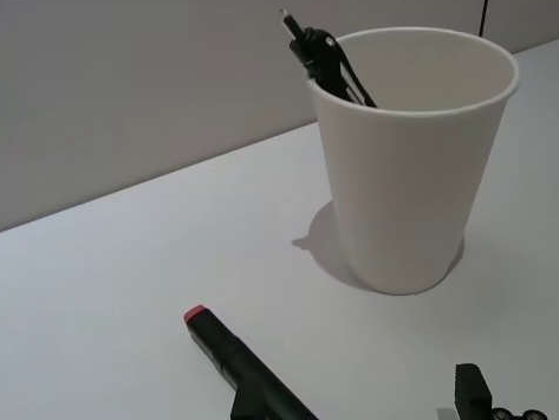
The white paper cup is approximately 7.8 centimeters in width.
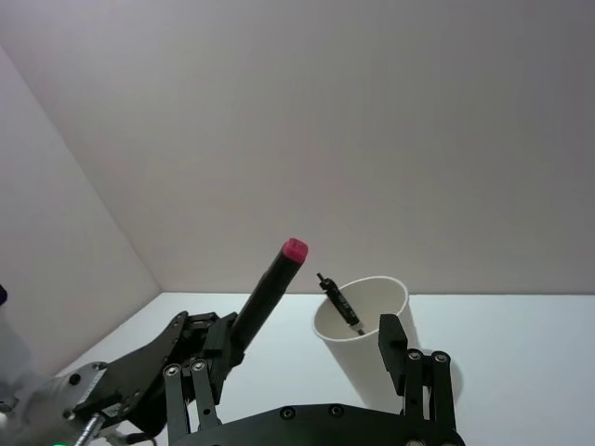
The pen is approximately 1.5 centimeters in width.
